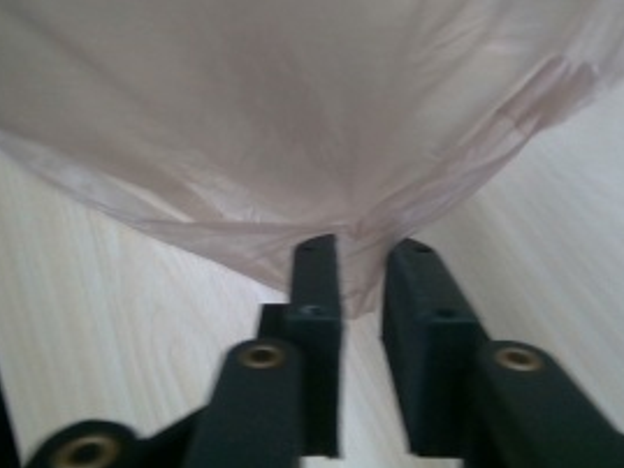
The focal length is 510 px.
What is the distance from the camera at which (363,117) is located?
0.609ft

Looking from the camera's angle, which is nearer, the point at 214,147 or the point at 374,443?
the point at 374,443

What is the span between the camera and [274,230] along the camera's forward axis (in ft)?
0.594

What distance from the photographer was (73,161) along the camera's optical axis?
0.207 metres

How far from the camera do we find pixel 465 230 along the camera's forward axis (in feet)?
0.576

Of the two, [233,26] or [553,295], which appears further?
[233,26]

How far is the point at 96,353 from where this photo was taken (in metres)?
0.188

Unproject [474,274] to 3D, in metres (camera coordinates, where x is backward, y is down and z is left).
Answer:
(-0.171, 0.014, -0.055)

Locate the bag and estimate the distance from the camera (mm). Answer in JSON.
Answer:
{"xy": [284, 89], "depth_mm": 194}

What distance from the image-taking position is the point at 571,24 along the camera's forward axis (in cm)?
18.3

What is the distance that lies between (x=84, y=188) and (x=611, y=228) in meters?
0.196

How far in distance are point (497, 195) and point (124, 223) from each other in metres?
0.142

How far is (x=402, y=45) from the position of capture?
187 millimetres

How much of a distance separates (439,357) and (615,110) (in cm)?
15.0

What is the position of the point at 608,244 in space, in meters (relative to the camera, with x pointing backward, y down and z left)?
(-0.166, 0.003, -0.098)

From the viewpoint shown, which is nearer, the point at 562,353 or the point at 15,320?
the point at 562,353

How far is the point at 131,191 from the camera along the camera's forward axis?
19.8cm

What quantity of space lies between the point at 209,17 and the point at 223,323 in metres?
0.126
